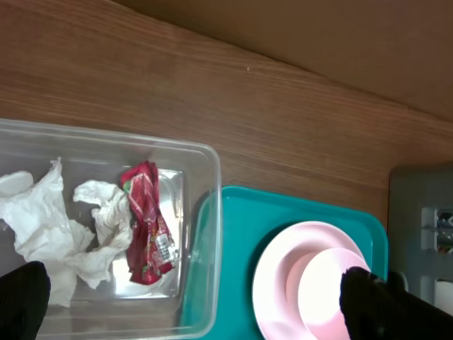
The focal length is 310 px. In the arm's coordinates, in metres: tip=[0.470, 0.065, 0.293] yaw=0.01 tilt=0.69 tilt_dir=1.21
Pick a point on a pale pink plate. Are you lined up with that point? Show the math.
Pale pink plate: at (307, 237)
Going straight down, the gripper lands at: (128, 240)
Error right in the image: about 0.246 m
Error up in the image: about 0.003 m
Image right, in the arm's axes = (cos(yaw), sin(yaw)) = (cos(0.01), sin(0.01)) = (1.000, 0.010)
Image up, in the arm's axes = (-sin(yaw), cos(yaw)) = (-0.010, 1.000)
Move = error right * image right + error up * image up = 0.246 * (1.000, 0.010) + 0.003 * (-0.010, 1.000) = (0.246, 0.005) m
New position = tip + move = (0.470, 0.065) + (0.246, 0.005) = (0.716, 0.070) m
Distance to move = sqrt(0.246^2 + 0.005^2) = 0.246 m
Lined up (within 0.02 m)? 0.246 >= 0.02, so no
